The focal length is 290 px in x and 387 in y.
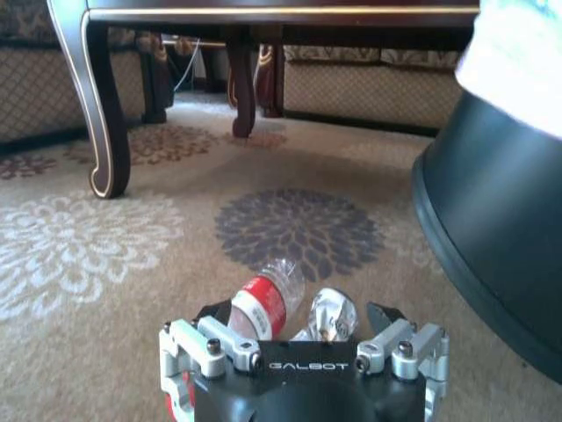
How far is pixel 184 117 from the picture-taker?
1602mm

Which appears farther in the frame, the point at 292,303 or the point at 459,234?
the point at 292,303

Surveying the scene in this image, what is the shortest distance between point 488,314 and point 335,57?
4.781 ft

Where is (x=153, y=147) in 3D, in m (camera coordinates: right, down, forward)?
(-0.504, -0.193, 1.093)

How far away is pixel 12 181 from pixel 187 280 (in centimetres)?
65.8

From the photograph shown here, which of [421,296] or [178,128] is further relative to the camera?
[178,128]

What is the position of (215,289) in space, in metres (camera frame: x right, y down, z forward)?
(-0.109, 0.088, 0.449)

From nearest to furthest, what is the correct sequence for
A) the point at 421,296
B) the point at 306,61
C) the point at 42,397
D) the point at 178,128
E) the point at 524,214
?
the point at 524,214, the point at 42,397, the point at 421,296, the point at 178,128, the point at 306,61

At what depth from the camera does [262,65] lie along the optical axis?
1.705 metres

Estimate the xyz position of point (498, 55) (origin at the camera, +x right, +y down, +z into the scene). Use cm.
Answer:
(15.6, -8.7, 20.9)

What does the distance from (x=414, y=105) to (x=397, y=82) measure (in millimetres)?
127

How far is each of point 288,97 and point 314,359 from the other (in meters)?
1.645

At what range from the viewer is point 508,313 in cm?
20.4

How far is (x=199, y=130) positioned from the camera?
1347 mm

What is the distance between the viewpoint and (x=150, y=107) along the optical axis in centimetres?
140.7

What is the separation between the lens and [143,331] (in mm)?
378

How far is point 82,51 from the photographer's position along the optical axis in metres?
0.613

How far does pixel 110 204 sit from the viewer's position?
0.677 m

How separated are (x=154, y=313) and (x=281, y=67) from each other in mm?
1480

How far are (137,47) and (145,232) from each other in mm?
997

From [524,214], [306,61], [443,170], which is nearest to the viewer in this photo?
[524,214]

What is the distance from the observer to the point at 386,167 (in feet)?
3.315
